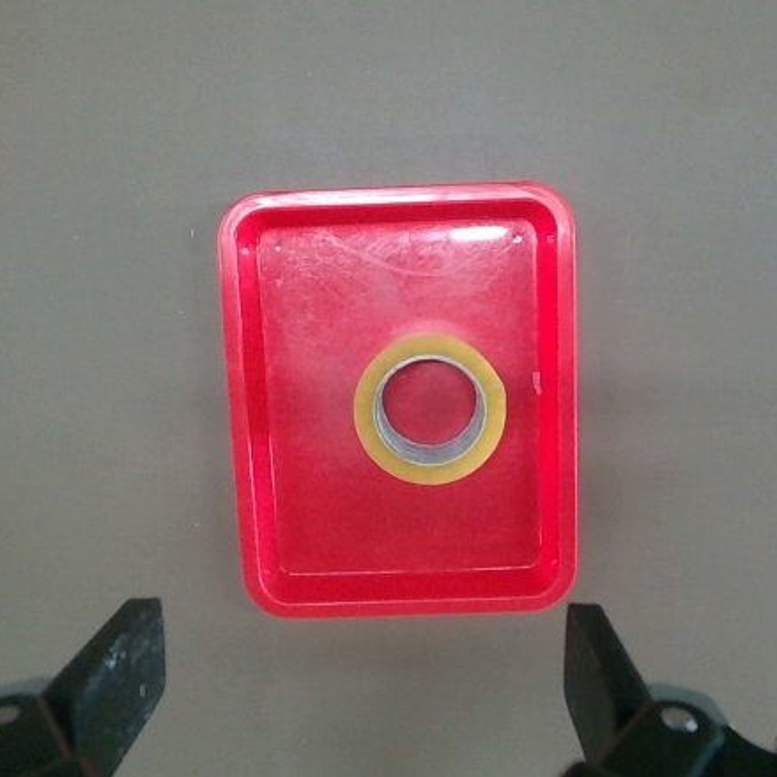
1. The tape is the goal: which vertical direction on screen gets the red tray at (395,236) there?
down
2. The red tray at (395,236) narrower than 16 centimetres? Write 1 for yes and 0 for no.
0
